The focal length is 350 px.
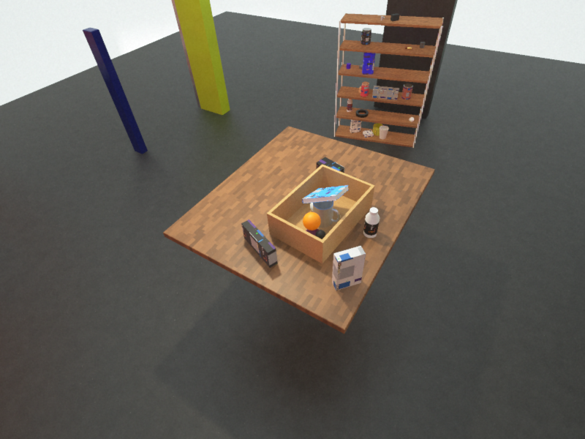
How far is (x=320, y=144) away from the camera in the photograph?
1867mm

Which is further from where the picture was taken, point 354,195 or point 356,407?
point 356,407

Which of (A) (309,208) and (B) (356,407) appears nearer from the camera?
(A) (309,208)

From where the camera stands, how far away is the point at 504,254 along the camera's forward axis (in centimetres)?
222.6

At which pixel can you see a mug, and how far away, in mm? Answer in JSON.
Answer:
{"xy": [325, 213], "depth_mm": 1373}

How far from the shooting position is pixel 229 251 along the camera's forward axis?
1369 millimetres

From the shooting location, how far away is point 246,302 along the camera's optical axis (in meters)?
2.061

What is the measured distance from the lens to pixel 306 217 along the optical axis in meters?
1.299

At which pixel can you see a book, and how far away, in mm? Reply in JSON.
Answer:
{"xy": [325, 194], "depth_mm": 1315}

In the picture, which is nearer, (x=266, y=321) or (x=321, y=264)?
(x=321, y=264)

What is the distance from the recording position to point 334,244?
1.327 metres

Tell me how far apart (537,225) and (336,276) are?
6.447 ft

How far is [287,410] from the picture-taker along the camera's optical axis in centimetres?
163.9

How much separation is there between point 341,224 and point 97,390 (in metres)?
1.501

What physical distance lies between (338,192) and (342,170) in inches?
11.36

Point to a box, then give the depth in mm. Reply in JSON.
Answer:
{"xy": [259, 243], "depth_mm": 1273}

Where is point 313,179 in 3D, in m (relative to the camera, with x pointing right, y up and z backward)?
(0.091, 0.173, -1.510)

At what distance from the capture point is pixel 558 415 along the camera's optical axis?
157.7 cm

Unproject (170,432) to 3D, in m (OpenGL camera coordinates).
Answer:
(-0.559, -0.980, -1.596)

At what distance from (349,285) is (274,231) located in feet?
1.198
